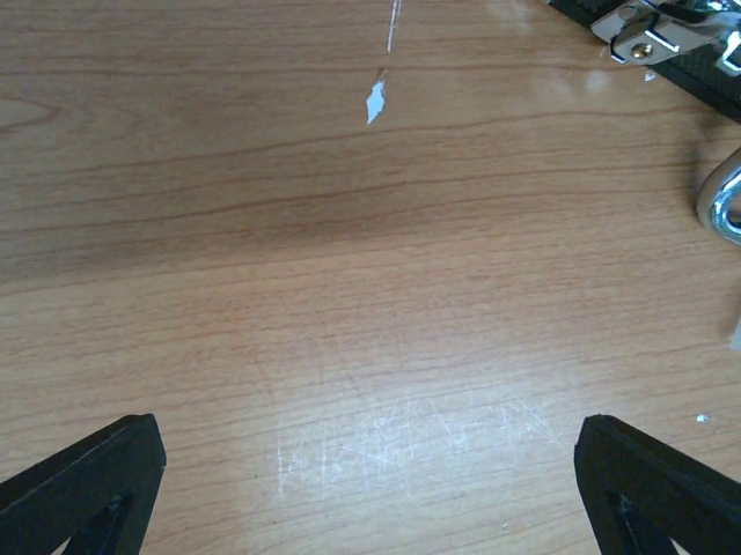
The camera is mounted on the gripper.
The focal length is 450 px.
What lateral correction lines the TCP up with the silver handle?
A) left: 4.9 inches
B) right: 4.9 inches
B

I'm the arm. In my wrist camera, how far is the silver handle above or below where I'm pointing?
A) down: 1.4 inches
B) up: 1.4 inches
B

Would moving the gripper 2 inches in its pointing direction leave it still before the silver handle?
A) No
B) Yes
B

